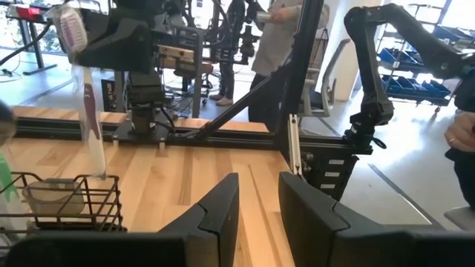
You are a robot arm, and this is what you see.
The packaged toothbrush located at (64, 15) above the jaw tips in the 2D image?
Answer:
Yes.
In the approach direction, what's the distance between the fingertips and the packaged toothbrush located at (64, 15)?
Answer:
About 0.130 metres along the axis.
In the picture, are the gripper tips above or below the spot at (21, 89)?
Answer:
The gripper tips appear below the spot at (21, 89) in the picture.
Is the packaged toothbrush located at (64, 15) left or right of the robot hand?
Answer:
Left, judging by the image.
